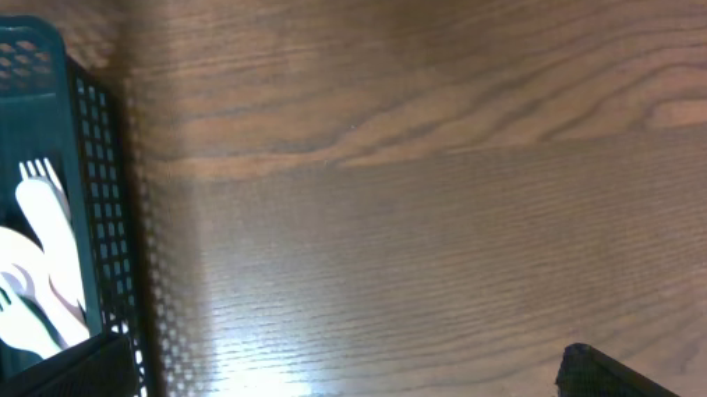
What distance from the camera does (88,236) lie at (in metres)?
0.226

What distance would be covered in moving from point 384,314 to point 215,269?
12.4 cm

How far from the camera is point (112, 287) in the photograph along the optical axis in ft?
0.848

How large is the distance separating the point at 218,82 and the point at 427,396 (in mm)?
268

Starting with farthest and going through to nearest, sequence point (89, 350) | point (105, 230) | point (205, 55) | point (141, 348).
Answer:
point (205, 55) → point (141, 348) → point (105, 230) → point (89, 350)

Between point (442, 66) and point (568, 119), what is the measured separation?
0.319ft

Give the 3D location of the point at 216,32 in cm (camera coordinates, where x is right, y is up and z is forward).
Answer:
(-9.7, 11.7, 31.9)

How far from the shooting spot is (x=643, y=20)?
0.329m

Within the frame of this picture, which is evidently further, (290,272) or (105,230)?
(290,272)

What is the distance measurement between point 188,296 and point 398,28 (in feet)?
0.789

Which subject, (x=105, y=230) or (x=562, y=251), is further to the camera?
(x=562, y=251)

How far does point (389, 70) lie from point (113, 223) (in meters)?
0.209

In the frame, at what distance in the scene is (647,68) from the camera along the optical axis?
0.329 metres

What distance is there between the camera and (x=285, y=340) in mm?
317

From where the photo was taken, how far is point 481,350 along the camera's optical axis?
322mm

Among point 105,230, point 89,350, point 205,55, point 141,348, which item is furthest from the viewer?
point 205,55

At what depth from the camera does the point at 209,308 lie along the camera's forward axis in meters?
0.316

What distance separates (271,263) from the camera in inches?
12.51

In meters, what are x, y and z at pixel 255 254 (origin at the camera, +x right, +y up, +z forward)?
(-0.069, -0.039, 0.318)

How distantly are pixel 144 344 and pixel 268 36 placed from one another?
0.231 m

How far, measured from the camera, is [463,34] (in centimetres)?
32.5

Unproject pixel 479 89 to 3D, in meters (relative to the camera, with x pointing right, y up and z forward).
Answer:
(0.089, 0.077, 0.324)

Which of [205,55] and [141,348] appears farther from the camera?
[205,55]
